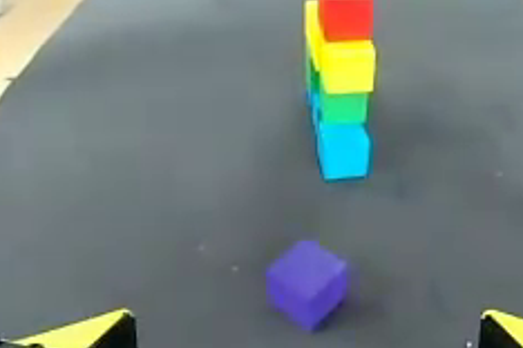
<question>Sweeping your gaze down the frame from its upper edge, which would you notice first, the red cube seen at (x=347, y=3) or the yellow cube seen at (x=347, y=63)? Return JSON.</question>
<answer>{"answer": "the red cube"}</answer>
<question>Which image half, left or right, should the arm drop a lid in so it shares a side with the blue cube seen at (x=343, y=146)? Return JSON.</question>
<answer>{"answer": "right"}</answer>
